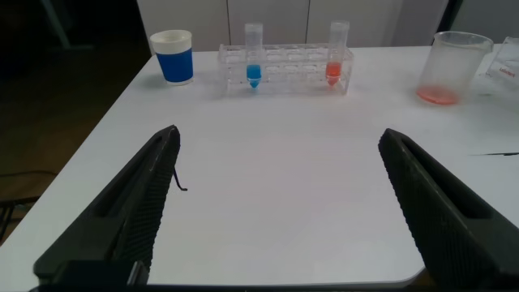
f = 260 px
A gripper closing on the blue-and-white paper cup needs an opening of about 0.06 meters.
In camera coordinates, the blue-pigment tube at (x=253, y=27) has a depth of 0.45 meters.
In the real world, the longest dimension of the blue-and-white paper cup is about 0.11 meters.
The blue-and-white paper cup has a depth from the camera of 0.52 meters.
